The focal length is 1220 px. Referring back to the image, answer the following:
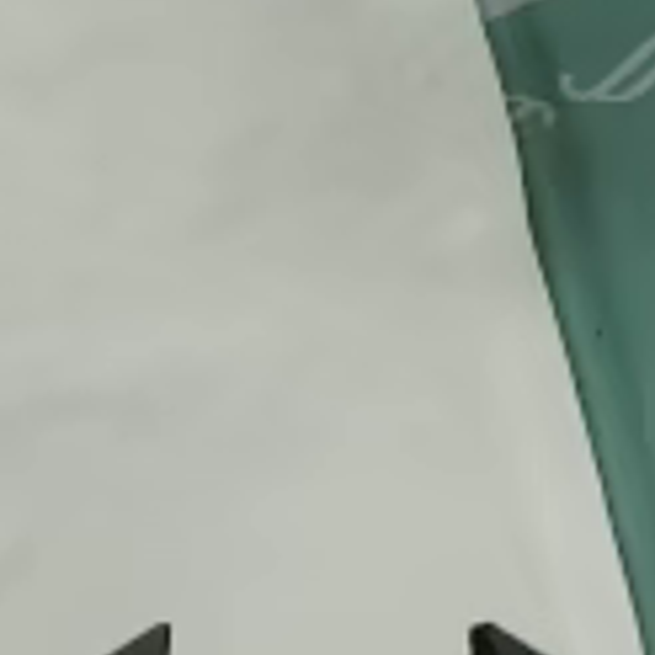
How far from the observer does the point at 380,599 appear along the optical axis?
300mm

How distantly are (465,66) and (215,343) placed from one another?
100 mm

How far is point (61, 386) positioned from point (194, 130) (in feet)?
0.31

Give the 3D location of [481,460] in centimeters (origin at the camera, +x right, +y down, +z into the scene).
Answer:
(3.5, 3.0, 27.6)

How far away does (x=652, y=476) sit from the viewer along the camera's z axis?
0.25 meters

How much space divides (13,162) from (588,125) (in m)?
0.18

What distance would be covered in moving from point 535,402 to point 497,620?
5.5 centimetres

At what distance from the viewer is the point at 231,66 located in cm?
29.7

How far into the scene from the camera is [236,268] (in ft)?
1.01

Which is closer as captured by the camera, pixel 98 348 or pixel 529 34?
pixel 529 34

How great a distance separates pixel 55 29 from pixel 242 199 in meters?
0.07

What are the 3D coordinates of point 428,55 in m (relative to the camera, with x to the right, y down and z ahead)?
(0.021, -0.058, 0.266)

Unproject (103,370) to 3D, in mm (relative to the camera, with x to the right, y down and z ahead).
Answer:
(-64, 12, 346)

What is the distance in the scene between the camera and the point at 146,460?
343 mm

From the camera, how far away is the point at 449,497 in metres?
0.28

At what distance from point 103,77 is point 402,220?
0.10m

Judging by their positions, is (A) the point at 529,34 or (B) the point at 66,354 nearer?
(A) the point at 529,34

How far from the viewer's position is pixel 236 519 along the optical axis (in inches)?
12.77

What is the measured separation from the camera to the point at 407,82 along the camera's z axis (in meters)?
0.27

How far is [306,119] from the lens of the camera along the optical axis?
287 millimetres
